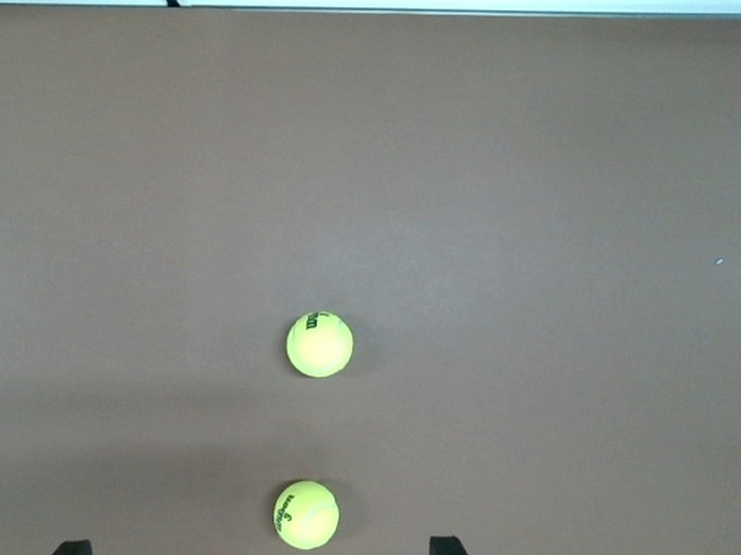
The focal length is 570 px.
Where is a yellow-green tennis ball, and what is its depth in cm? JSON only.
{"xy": [307, 508], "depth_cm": 57.0}
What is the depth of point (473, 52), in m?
0.609
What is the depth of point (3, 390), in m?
0.616
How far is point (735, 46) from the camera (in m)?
0.612
